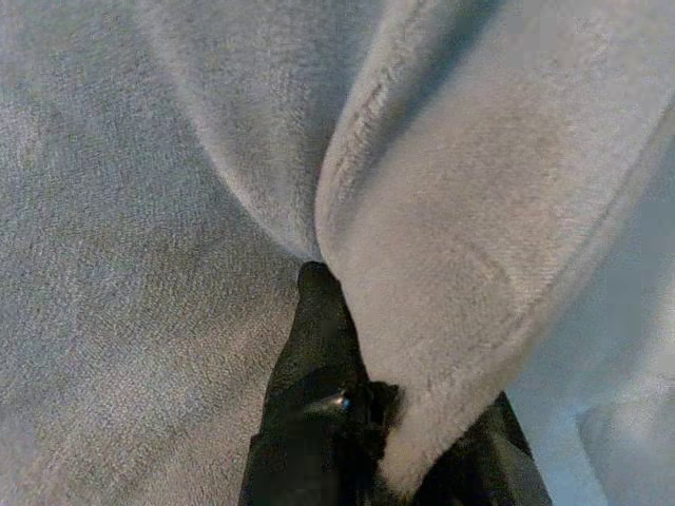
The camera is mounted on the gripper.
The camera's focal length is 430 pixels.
which is nearer, pixel (x=179, y=57) or pixel (x=90, y=406) Answer: pixel (x=179, y=57)
If you measured from the camera, would pixel (x=186, y=284) or pixel (x=327, y=94) be closer? Answer: pixel (x=327, y=94)
What's the distance between pixel (x=138, y=350) and pixel (x=186, y=284) (cm)? Answer: 1.8
Tell me how far it is between pixel (x=327, y=94) and pixel (x=119, y=172). Measure in cm. Answer: 4.6
Give me the range from the camera to pixel (x=72, y=381). Measure in cm. Answer: 9.4
Has pixel (x=138, y=350) got more than 5 centimeters of space between it and the camera? (yes/no) Answer: Yes.
